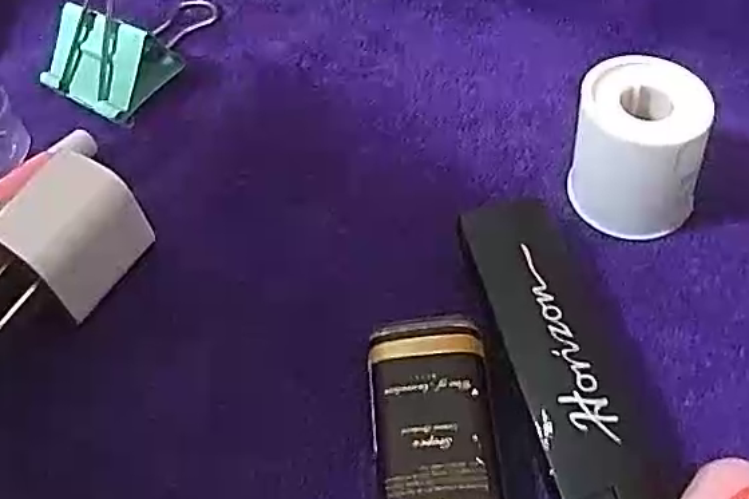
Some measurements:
To set a cup down as far from the white roll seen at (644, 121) as possible, which side of the image should it go on, right or left? Format: JSON
=> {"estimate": "left"}
Splitting the image down the middle and listing items per half, on which half's list, right or left, does the white roll appear? Format: JSON
=> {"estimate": "right"}
